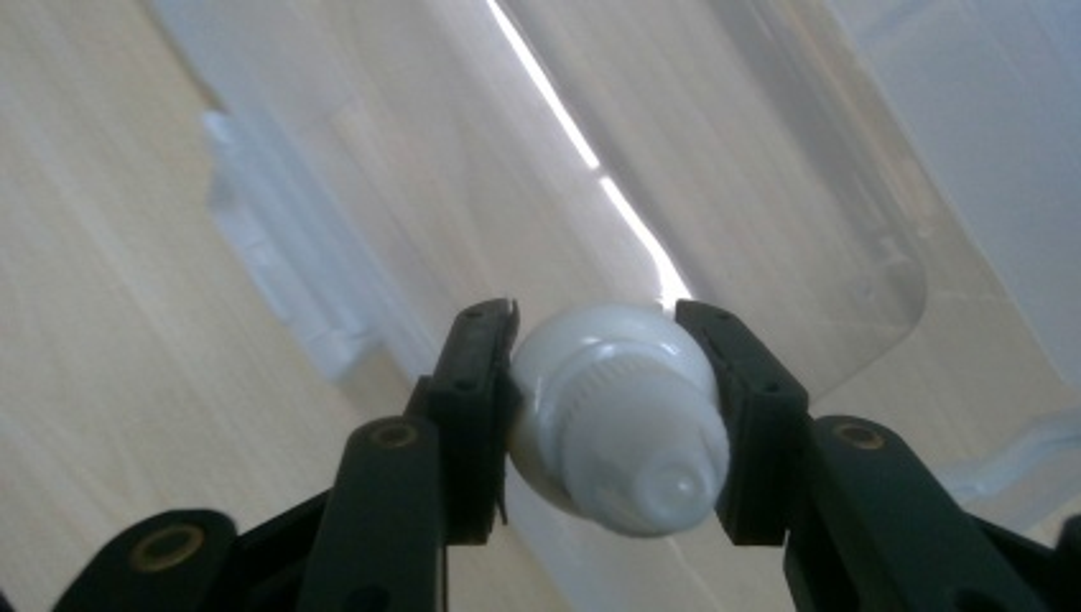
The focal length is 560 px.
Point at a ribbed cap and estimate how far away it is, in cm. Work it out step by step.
Position in the image: (618, 424)
Opposite edges: (642, 358), (642, 534)
Apparent span = 534 - 358 = 176 px
Physical span ≈ 2.2 cm
Depth = focal length * physical span / apparent span = 560 * 2.2 / 176 = 7.0 cm
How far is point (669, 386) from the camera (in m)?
0.072
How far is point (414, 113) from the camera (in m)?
0.225
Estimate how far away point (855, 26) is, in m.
0.231
